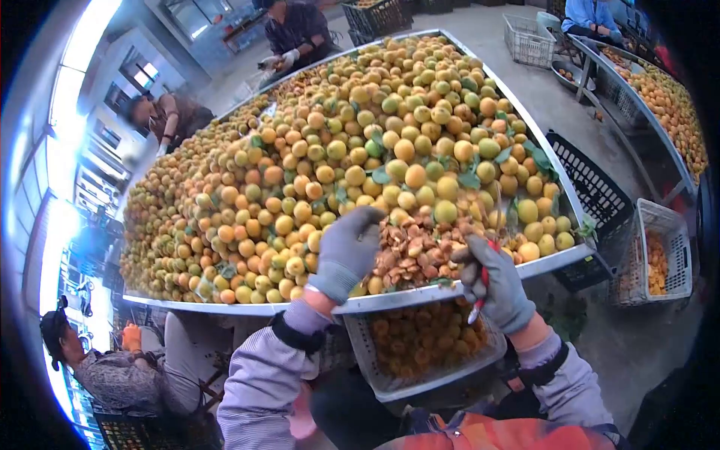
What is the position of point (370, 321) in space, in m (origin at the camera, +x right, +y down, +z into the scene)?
(0.020, 0.311, 0.702)

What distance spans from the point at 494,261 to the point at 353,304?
248 millimetres

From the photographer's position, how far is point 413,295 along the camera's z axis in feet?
1.207

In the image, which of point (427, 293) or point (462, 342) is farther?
point (462, 342)

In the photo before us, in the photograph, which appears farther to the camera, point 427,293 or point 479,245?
point 427,293

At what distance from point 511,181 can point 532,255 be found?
16.3 cm

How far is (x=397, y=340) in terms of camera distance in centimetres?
62.6

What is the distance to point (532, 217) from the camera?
371 millimetres

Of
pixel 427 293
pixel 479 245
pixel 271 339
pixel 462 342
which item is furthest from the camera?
pixel 462 342

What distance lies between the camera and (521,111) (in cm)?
44.6

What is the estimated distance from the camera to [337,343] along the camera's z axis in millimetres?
681

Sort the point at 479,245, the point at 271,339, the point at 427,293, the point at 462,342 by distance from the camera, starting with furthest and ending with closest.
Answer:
1. the point at 462,342
2. the point at 427,293
3. the point at 479,245
4. the point at 271,339

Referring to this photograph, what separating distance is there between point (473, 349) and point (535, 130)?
62.0 centimetres

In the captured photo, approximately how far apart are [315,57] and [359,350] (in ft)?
4.902

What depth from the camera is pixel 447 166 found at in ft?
1.505

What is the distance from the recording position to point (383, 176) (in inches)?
19.65

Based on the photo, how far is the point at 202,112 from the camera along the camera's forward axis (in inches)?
54.78

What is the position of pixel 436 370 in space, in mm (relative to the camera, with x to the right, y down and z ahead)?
(205, 413, 538)

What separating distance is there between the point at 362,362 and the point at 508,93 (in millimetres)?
830

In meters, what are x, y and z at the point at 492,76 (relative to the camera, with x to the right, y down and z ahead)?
(0.395, -0.459, 0.521)

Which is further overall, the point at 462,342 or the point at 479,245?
the point at 462,342

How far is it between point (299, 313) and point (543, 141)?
60.8 cm

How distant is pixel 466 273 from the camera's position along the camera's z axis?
273 millimetres
